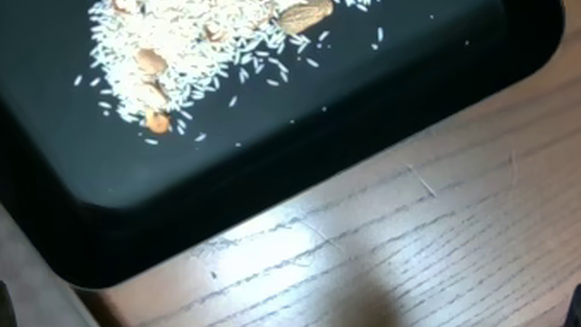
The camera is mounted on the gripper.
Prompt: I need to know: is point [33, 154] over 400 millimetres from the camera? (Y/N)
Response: N

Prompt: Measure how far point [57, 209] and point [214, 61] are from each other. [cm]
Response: A string stretched from point [57, 209] to point [214, 61] would measure 11.8 centimetres.

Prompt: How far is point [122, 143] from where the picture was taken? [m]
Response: The camera sees point [122, 143] at a depth of 0.298 metres.

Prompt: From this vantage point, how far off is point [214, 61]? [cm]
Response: Looking through the camera, point [214, 61] is about 28.2 centimetres away.

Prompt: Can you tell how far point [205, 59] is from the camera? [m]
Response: The estimated depth of point [205, 59] from the camera is 0.281 metres.

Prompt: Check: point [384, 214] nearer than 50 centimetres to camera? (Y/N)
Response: Y

